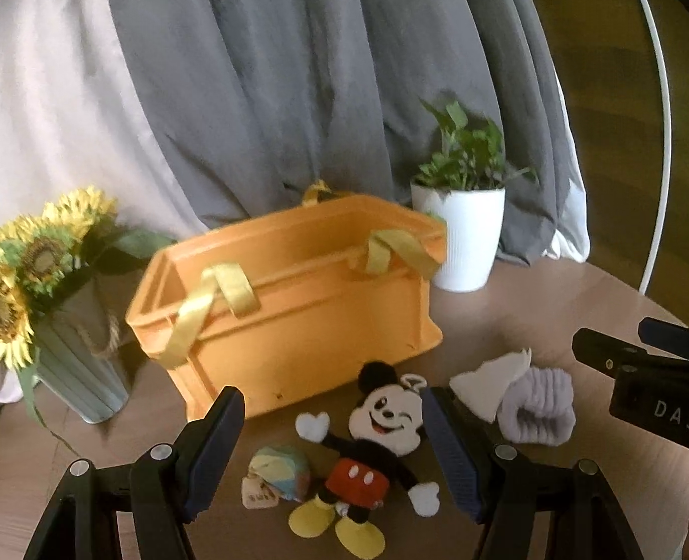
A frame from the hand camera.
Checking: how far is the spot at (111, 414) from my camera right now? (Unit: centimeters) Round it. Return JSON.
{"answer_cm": 28}
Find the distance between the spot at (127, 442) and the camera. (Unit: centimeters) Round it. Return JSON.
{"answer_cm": 24}
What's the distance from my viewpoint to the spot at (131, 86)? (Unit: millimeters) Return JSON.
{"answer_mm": 314}
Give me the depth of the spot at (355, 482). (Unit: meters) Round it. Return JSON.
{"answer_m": 0.17}
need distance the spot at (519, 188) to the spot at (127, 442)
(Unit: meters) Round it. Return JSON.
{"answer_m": 0.68}
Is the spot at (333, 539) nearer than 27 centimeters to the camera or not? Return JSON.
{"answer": true}
